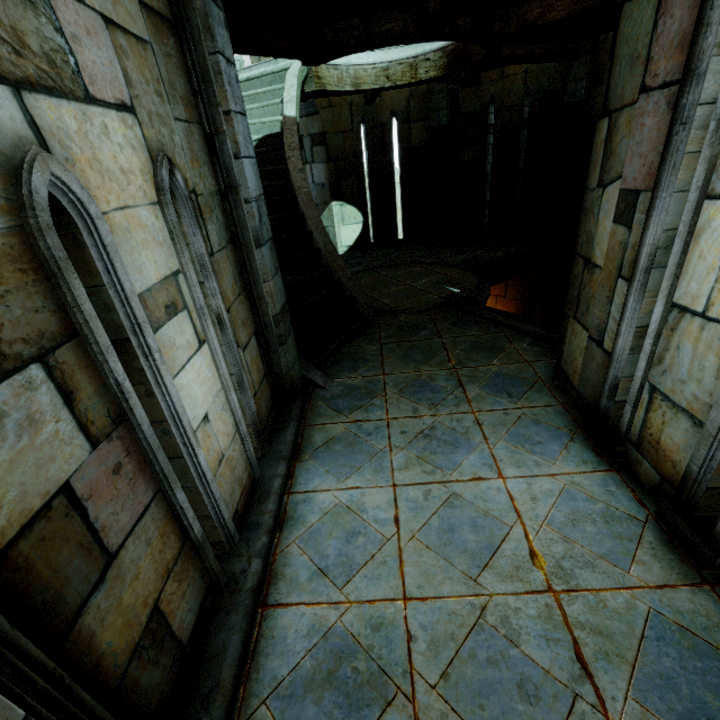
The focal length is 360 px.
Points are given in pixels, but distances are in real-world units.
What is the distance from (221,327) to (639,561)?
3389 millimetres

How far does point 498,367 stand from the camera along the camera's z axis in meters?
4.67

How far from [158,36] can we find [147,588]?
326 centimetres

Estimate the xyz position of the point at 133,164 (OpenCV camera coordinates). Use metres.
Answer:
(-1.23, -1.06, 1.95)

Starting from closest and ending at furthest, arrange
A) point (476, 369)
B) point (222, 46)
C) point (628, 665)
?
point (628, 665) → point (222, 46) → point (476, 369)

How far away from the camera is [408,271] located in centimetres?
898

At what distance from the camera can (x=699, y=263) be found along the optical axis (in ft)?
7.26

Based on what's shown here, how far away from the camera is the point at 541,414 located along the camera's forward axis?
12.4 ft

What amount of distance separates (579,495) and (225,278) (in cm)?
339

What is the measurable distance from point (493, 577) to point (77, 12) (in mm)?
3819

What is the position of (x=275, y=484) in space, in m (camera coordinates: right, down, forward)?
(-0.74, 1.09, 3.15)

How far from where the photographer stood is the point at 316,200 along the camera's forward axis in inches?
453

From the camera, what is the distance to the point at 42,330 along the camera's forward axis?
133 centimetres

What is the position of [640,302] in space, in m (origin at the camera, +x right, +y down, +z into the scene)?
(2.13, -0.44, 2.74)

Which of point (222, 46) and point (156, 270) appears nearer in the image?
point (156, 270)

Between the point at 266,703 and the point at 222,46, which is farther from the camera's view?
the point at 222,46

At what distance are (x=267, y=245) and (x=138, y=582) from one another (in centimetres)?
294

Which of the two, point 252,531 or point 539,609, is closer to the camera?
point 539,609

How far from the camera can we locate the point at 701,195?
6.97ft

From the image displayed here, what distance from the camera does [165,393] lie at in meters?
2.00

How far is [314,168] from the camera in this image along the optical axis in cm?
1098

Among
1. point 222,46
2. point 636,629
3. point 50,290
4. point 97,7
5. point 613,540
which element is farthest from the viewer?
point 222,46

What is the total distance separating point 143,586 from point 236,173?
307 cm
